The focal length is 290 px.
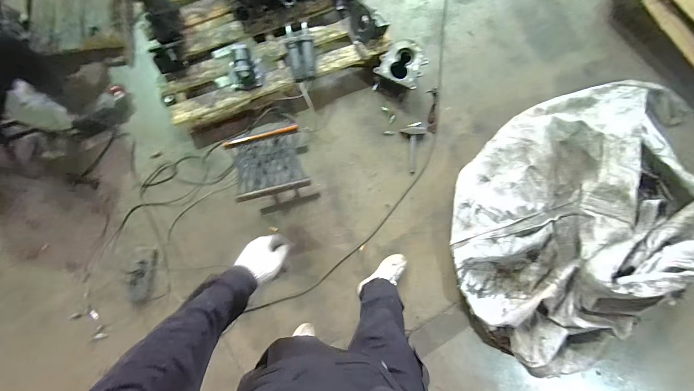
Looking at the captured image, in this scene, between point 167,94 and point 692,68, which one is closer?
point 167,94

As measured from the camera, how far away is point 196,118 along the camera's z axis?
4.344ft

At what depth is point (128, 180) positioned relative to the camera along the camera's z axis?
1.349 meters

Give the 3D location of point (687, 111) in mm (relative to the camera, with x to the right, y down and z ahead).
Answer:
(1901, -470, 1631)

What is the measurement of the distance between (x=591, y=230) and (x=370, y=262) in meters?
0.872

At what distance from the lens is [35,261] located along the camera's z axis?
1.297 meters

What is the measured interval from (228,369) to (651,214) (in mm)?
1873

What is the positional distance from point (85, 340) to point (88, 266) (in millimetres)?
309

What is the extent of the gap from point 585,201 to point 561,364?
634 millimetres

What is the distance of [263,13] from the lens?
4.427 ft

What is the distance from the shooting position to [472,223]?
1.245 meters

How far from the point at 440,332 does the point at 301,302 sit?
25.04 inches

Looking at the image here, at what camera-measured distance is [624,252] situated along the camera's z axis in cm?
108.1

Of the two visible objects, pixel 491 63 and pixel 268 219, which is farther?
pixel 491 63

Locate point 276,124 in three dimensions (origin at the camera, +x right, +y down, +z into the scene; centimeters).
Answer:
(-34.7, -34.9, 143.9)

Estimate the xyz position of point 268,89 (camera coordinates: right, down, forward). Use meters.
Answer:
(-0.365, -0.493, 1.363)

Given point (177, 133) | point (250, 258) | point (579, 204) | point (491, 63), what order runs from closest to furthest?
point (250, 258), point (579, 204), point (177, 133), point (491, 63)

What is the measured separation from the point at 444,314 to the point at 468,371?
0.827ft

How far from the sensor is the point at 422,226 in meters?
1.409

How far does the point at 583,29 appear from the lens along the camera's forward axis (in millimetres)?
1629

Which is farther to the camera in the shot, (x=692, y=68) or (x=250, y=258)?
(x=692, y=68)

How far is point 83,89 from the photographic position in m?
1.310

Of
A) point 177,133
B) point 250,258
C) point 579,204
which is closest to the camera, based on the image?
point 250,258
